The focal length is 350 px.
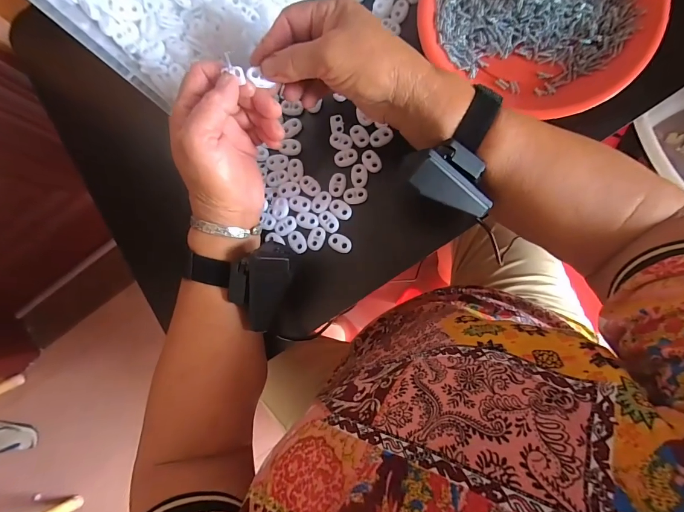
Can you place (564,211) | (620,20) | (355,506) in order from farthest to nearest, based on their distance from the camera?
(620,20) > (564,211) > (355,506)

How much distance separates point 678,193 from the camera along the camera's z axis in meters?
0.237

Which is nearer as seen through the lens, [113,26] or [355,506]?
[355,506]

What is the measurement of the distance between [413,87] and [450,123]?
1.41 inches

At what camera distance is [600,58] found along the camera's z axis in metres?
0.301

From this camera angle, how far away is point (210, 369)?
27.1cm

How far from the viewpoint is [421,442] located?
0.197 metres

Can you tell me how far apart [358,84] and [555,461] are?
0.803 ft

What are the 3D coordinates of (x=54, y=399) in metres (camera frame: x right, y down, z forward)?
(-1.034, 0.518, 1.260)

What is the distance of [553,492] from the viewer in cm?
15.0

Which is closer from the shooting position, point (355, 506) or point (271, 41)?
point (355, 506)

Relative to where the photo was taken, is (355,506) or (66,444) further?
(66,444)

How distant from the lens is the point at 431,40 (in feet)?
1.024

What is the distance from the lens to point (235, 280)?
266 mm

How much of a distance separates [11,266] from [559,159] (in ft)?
4.861

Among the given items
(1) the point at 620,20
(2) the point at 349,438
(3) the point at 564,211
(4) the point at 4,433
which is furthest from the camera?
(4) the point at 4,433

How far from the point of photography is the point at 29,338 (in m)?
1.297

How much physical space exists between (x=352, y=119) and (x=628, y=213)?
0.237m

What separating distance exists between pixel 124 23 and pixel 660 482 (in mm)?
461

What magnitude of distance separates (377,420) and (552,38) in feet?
1.152

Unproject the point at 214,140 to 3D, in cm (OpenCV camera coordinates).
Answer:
(-8.8, -8.0, 24.4)

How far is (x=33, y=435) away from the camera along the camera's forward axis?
4.041ft

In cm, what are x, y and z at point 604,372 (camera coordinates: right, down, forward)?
(13.8, 6.2, 18.1)
